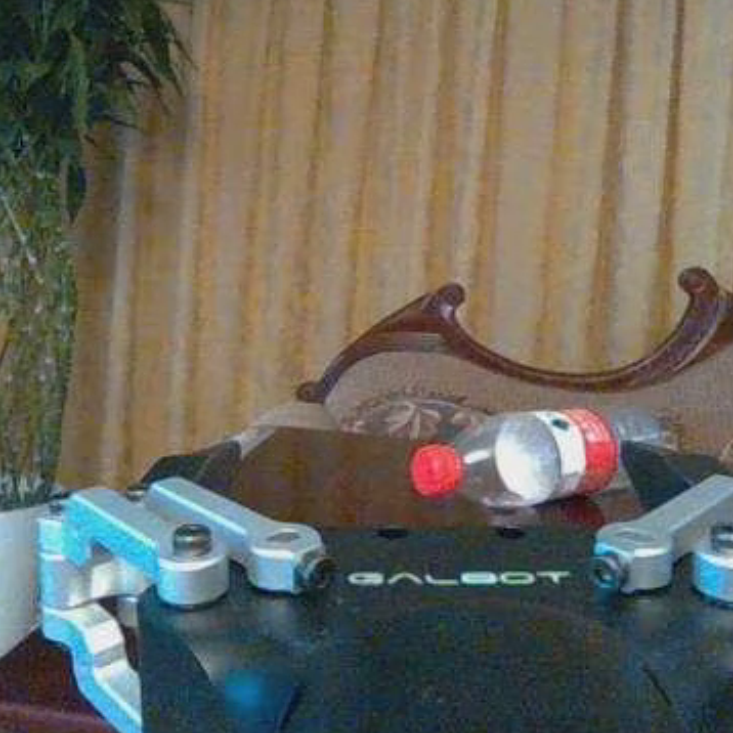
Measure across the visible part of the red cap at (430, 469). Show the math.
Physical size ≈ 3.3 cm
Edge pixels: (410, 469), (461, 469)
Size in the image = 461 - 410 = 51 px
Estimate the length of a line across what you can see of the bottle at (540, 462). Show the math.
Physical size ≈ 6.2 cm
Edge pixels: (535, 409), (545, 501)
Size in the image = √((545 - 535)² + (501 - 409)²) = 93 px
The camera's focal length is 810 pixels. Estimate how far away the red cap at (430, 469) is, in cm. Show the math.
Distance from the camera = focal length · physical size / size in the image = 810 · 3.3 / 51 = 52.4 cm
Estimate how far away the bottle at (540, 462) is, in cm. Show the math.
Distance from the camera = focal length · physical size / size in the image = 810 · 6.2 / 93 = 54.0 cm
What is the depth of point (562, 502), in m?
0.559
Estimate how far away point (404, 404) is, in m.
1.643
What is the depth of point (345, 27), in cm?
243.5
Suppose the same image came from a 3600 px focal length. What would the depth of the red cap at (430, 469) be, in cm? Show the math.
Distance from the camera = focal length · physical size / size in the image = 3600 · 3.3 / 51 = 232.9 cm
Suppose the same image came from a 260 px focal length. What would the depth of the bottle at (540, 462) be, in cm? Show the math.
Distance from the camera = focal length · physical size / size in the image = 260 · 6.2 / 93 = 17.3 cm
